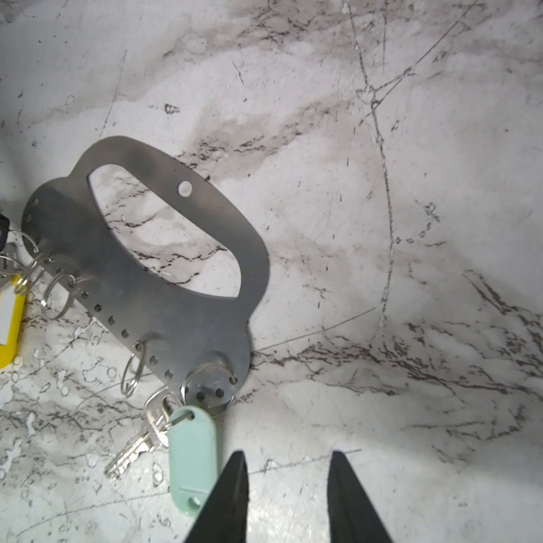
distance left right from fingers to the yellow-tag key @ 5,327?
About 14.7 cm to the left, I think.
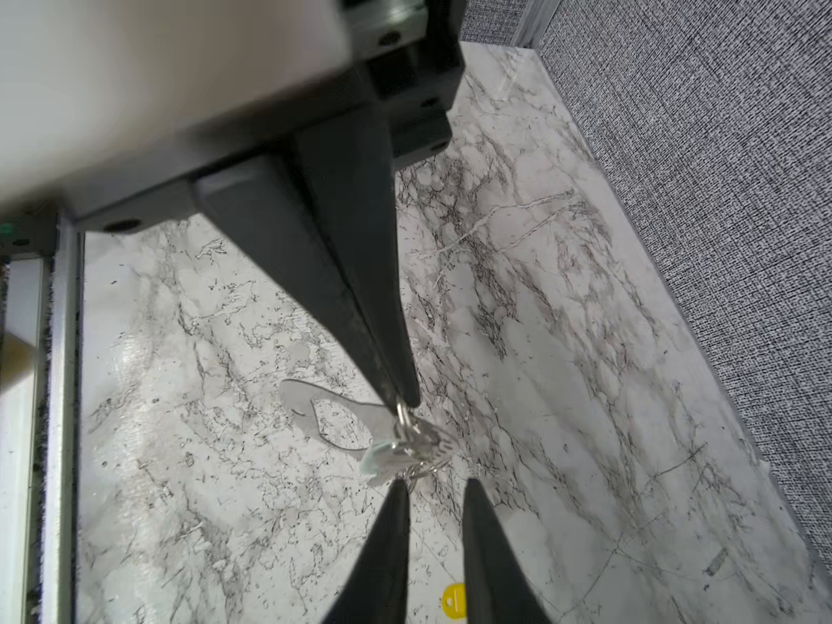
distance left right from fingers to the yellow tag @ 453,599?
About 1.6 cm to the right, I think.
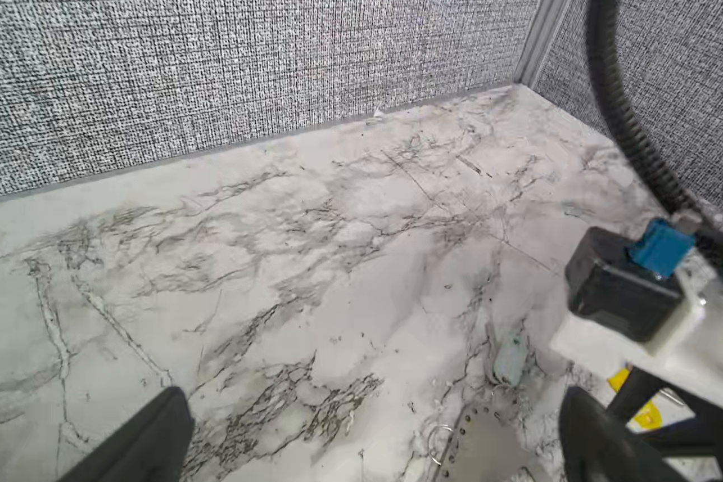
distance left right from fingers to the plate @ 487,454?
About 8.6 cm to the right, I think.
